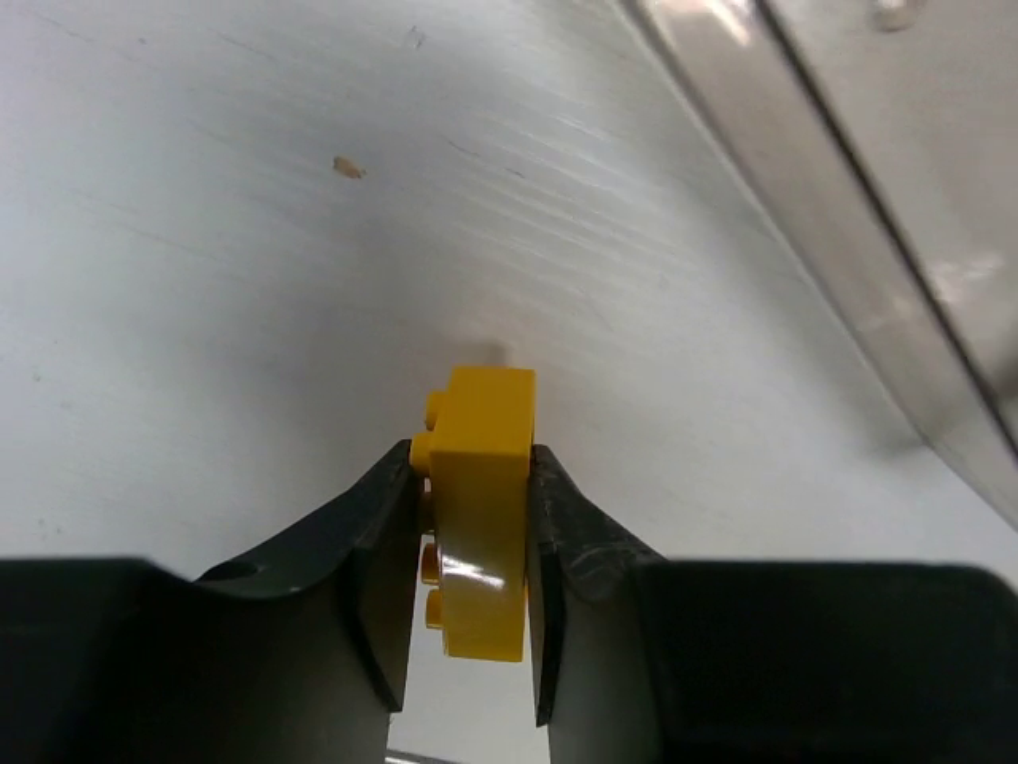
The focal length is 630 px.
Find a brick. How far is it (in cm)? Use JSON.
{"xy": [479, 527], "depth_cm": 12.9}
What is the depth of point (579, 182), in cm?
14.1
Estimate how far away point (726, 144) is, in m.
0.138
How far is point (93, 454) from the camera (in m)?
0.172
